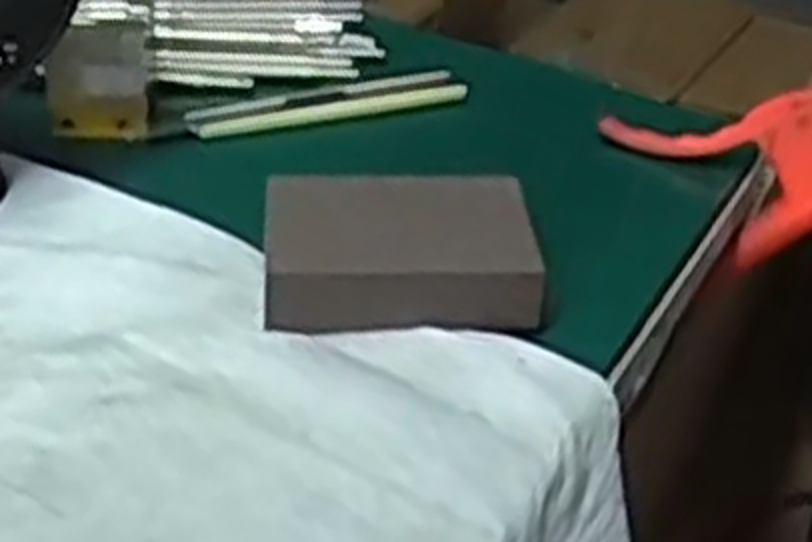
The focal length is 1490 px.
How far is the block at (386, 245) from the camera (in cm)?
54.9
